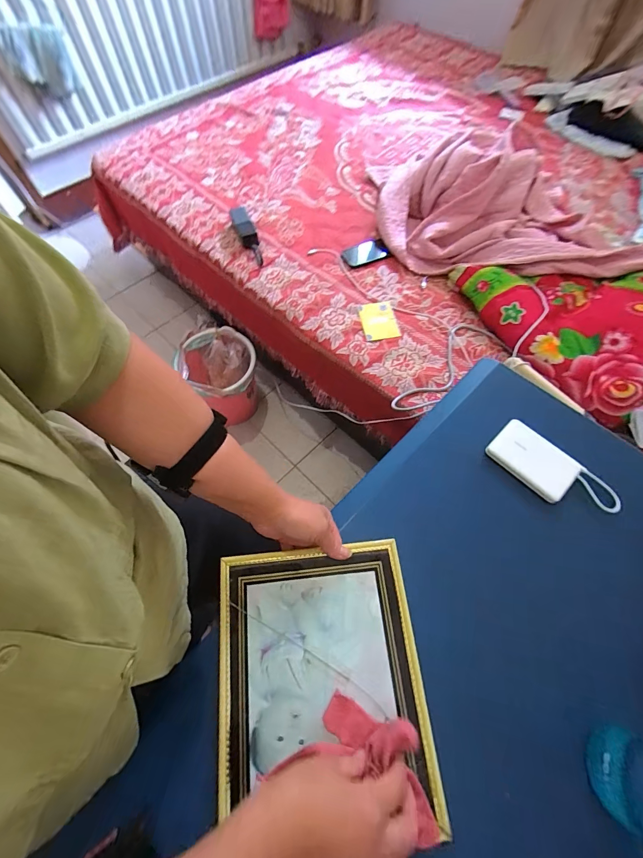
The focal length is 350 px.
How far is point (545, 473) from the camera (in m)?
0.453
